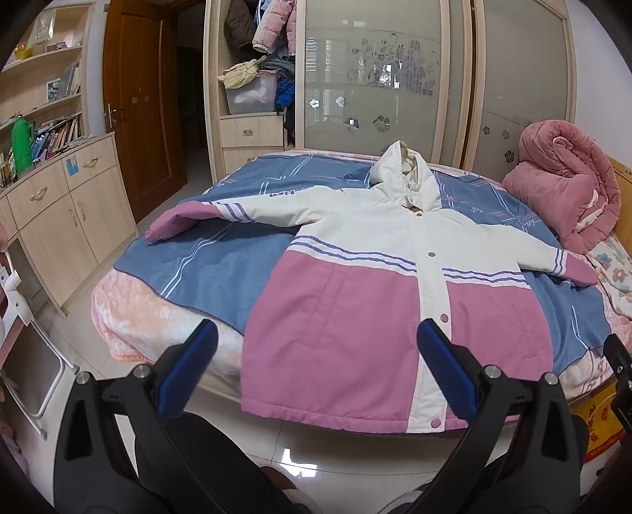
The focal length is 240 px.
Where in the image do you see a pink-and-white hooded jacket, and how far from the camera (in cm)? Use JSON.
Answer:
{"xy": [379, 300], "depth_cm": 36.7}

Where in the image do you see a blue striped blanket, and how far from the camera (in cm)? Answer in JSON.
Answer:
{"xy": [221, 269], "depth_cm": 41.6}

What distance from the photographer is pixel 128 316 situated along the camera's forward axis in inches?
13.75

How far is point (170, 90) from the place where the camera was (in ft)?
5.351

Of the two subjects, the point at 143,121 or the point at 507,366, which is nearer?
the point at 507,366

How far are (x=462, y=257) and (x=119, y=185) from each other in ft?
5.818

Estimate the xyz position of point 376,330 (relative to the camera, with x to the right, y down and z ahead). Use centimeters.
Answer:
(8.6, 11.3, 33.2)

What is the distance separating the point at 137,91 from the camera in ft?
4.052

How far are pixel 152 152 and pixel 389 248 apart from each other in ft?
7.161

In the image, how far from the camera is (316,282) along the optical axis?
0.387 m

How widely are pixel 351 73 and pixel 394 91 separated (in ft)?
0.813

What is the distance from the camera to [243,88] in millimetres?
1220

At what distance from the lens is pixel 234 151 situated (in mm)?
1464

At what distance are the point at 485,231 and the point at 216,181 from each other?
156.5 centimetres

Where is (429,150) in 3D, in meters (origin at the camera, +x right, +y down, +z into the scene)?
(0.649, -0.584, 1.206)

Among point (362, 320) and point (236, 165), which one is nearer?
point (362, 320)

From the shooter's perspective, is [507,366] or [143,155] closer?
[507,366]

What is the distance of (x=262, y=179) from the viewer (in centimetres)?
79.6

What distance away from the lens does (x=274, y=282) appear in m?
0.380
